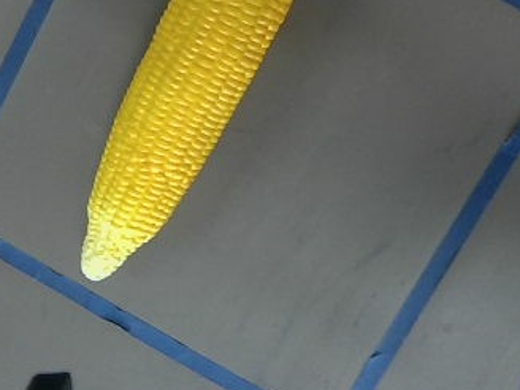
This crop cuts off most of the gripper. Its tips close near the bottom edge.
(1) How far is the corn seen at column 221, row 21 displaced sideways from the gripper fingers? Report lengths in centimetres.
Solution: The left-right offset of the corn seen at column 221, row 21 with respect to the end effector is 1.8 centimetres left.
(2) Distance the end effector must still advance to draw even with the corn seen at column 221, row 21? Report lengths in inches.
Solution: For the fingertips to be even with the corn seen at column 221, row 21, the arm must advance 6.5 inches.
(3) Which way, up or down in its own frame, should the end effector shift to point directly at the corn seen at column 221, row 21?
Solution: In the tool frame, pointing straight at the corn seen at column 221, row 21 requires the gripper to move up.
